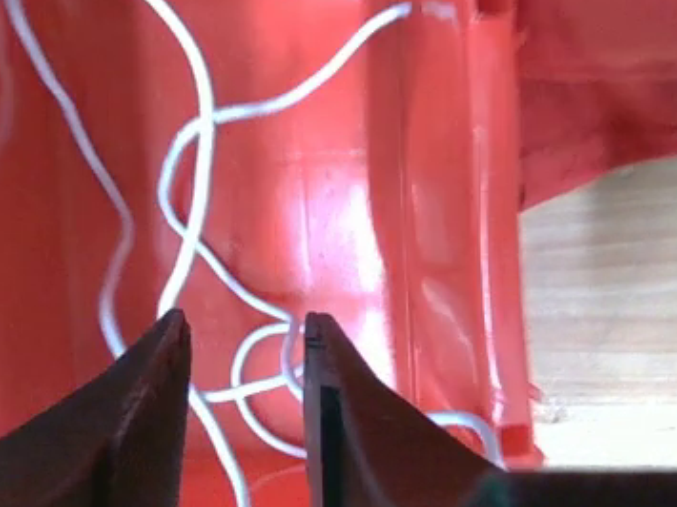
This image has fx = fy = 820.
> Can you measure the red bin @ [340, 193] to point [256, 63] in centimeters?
4.4
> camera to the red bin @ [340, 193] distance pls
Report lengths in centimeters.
23.5
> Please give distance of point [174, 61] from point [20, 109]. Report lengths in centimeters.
4.9
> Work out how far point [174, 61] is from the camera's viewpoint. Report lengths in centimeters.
22.5
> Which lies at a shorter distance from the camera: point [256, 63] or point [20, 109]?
point [20, 109]
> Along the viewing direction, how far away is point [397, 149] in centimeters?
23.5
